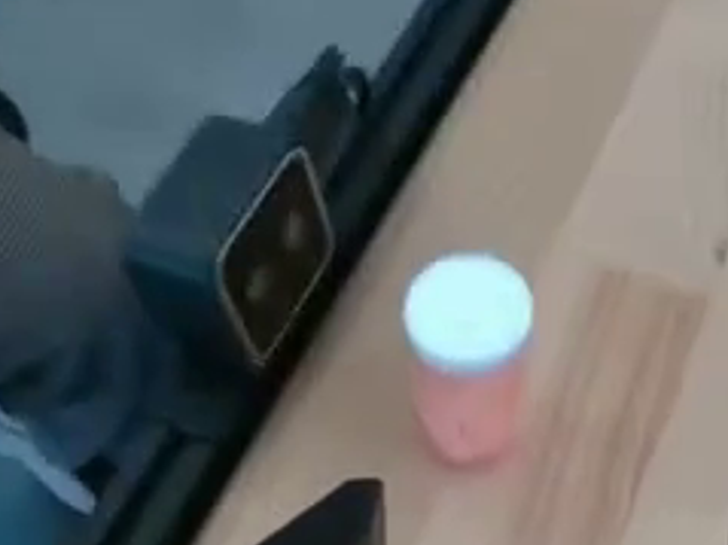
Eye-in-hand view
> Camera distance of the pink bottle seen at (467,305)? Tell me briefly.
Looking through the camera, the pink bottle seen at (467,305) is about 208 mm away.
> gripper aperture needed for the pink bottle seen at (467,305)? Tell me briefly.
The pink bottle seen at (467,305) measures 22 mm across.
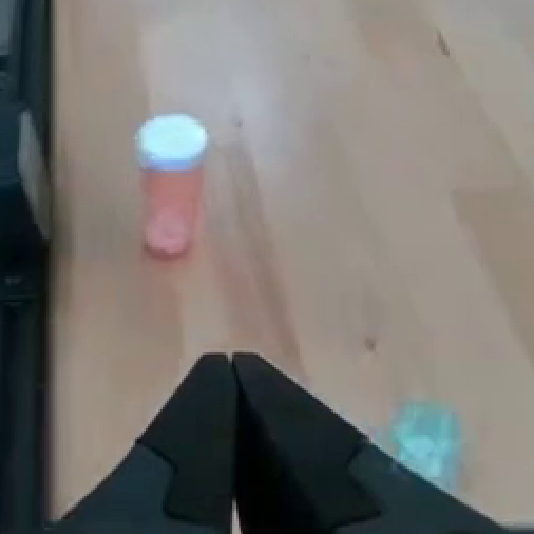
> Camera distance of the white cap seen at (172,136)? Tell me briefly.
Looking through the camera, the white cap seen at (172,136) is about 263 mm away.
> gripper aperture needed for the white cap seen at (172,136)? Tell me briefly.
The white cap seen at (172,136) measures 26 mm across.
